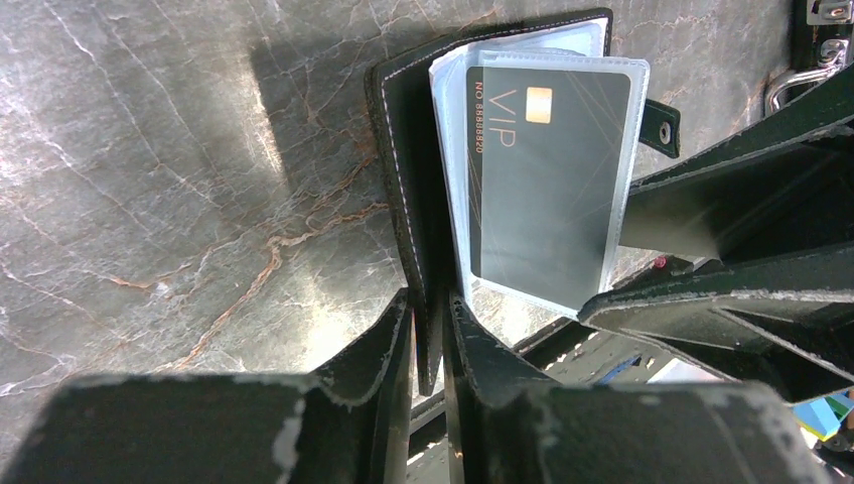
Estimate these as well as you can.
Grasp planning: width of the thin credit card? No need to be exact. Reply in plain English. Edge to edge, the thin credit card spans 5 cm.
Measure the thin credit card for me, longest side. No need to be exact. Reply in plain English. The overall length of the thin credit card works out to 8 cm.
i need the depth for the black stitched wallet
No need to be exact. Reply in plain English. In camera coordinates, the black stitched wallet has a depth of 13 cm.
